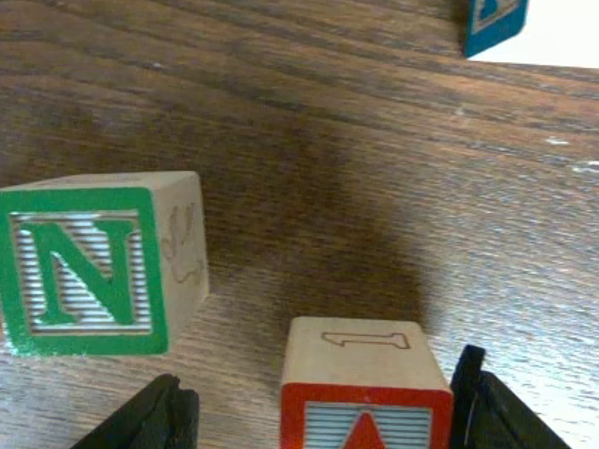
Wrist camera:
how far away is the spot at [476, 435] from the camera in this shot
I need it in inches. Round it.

About 3 inches from the camera.

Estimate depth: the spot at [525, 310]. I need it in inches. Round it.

Roughly 4 inches from the viewpoint.

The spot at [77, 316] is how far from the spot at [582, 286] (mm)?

Estimated: 107 millimetres.

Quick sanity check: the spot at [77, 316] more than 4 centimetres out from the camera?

yes

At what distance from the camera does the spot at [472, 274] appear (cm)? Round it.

Somewhere near 11 centimetres.

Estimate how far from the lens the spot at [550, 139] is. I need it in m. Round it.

Maybe 0.10 metres.

